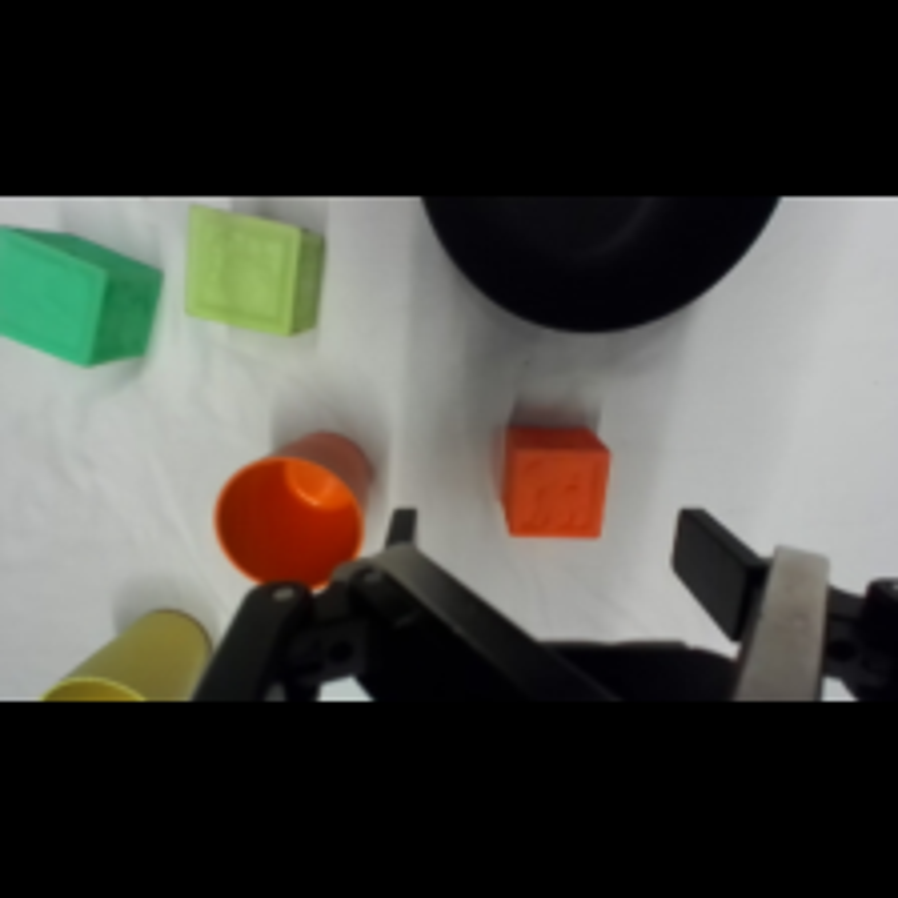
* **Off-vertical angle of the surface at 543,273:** 38 degrees
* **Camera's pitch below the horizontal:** 74 degrees
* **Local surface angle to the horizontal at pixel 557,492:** 3 degrees
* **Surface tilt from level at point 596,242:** 3 degrees
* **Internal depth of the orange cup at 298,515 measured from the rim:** 7.5 cm
